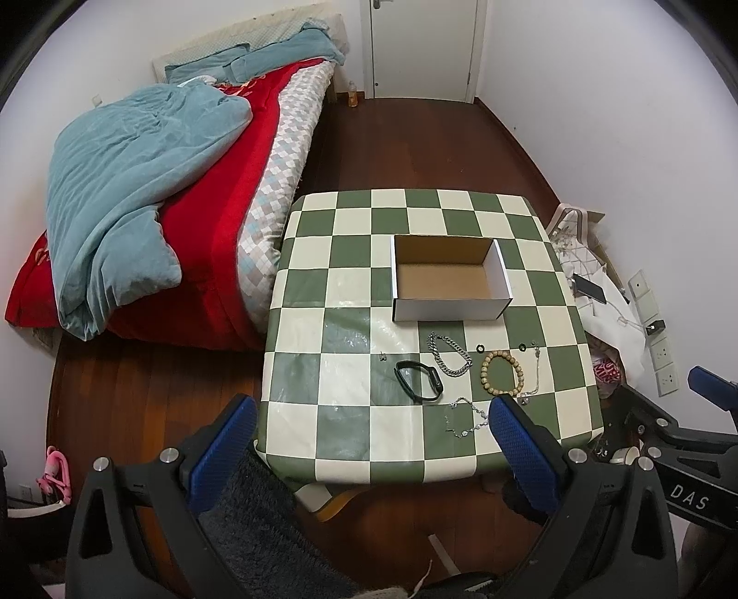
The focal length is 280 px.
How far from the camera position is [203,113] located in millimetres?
607

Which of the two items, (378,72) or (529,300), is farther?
(378,72)

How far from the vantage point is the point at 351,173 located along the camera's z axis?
4.445ft

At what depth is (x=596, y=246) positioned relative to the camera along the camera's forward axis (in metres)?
0.86

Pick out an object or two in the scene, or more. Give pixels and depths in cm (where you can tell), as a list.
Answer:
- thin silver necklace (538, 370)
- bed (152, 194): 47.5 cm
- wooden bead bracelet (502, 373)
- green-and-cream checked table (350, 286): 49.3 cm
- black wristband (419, 381): 41.3 cm
- empty white cardboard box (449, 280): 49.2 cm

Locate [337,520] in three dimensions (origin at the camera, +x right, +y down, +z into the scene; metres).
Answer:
(-0.100, 0.612, 0.667)

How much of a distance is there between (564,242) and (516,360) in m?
0.71

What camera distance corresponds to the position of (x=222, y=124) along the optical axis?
631 millimetres

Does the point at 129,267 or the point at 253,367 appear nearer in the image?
the point at 129,267

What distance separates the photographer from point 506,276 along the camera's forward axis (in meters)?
0.41

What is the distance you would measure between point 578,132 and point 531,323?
1.16m

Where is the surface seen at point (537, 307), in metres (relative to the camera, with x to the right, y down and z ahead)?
(0.309, -0.009, 0.463)

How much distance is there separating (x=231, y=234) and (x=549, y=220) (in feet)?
4.67

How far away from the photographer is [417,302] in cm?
41.7

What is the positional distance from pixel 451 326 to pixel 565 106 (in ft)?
4.53

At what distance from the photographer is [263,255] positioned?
535 millimetres

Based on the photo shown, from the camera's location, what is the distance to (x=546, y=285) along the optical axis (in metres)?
0.49

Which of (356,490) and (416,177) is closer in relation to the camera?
(356,490)
